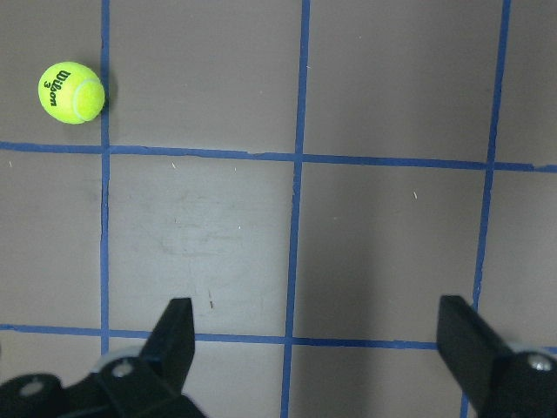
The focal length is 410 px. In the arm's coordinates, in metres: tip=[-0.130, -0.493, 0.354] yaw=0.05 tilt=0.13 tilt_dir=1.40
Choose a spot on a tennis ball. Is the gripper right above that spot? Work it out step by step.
Tennis ball: at (70, 89)
Where the gripper would land: (293, 215)
Error right in the picture ≈ -0.241 m
Error up in the picture ≈ 0.146 m
Picture right, in the arm's axes = (cos(yaw), sin(yaw)) = (cos(0.05), sin(0.05)) = (0.999, 0.050)
Picture up, in the arm's axes = (-sin(yaw), cos(yaw)) = (-0.050, 0.999)
Move = error right × picture right + error up × picture up = -0.241 × (0.999, 0.050) + 0.146 × (-0.050, 0.999) = (-0.248, 0.134) m
Target = tip + move = (-0.130, -0.493) + (-0.248, 0.134) = (-0.378, -0.359) m
Length of the move = √((-0.248)² + 0.134²) = 0.282 m
Lined up (within 0.02 m)? 0.282 ≥ 0.02, so no
